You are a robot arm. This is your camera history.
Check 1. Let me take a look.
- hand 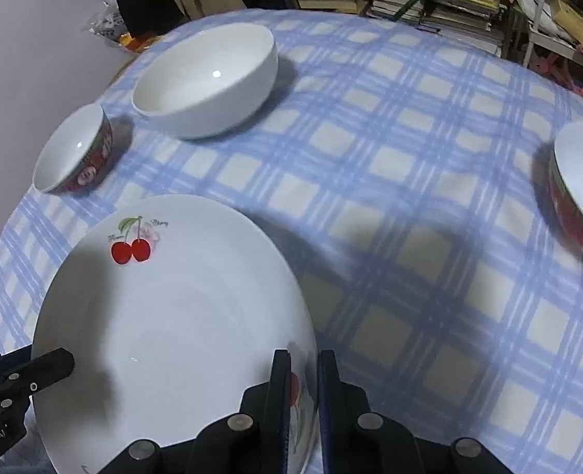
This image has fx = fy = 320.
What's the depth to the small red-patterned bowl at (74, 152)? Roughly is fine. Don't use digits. Twelve inches.
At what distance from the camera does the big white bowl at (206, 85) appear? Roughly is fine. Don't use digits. Twelve inches.
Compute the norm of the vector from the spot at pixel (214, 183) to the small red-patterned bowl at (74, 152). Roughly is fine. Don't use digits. Nine inches.
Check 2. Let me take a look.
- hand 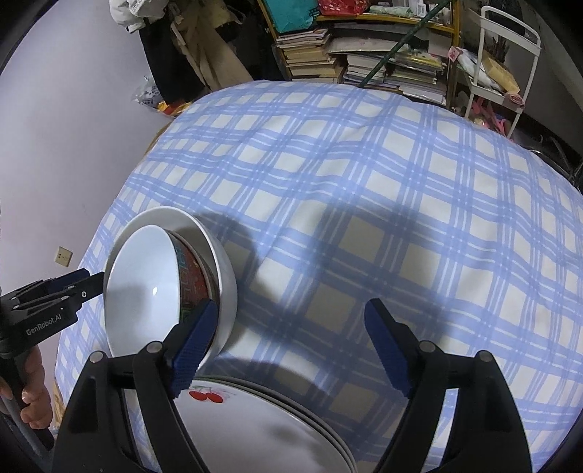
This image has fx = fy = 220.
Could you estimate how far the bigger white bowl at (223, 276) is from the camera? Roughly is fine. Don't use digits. Five inches.
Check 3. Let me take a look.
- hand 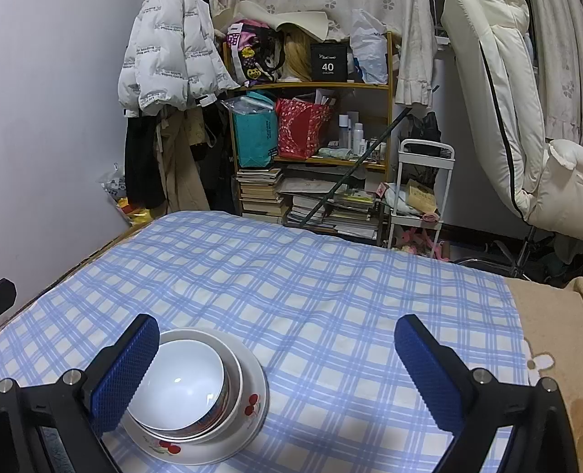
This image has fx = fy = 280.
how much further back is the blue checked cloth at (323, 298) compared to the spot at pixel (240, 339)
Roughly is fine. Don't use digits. Three inches.
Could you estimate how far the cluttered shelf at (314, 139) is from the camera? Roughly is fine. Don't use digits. Forty-four inches.
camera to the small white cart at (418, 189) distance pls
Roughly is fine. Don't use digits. Thirty-seven inches.
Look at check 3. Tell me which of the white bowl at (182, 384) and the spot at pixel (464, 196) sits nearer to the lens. The white bowl at (182, 384).
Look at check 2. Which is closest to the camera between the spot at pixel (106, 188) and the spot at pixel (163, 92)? The spot at pixel (163, 92).
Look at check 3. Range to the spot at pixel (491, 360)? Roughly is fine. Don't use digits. Twelve inches.
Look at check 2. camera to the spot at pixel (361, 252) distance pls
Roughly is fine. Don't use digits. Six inches.
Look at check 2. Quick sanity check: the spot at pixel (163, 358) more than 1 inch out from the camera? Yes.
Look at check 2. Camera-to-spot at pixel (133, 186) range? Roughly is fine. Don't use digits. Twelve inches.
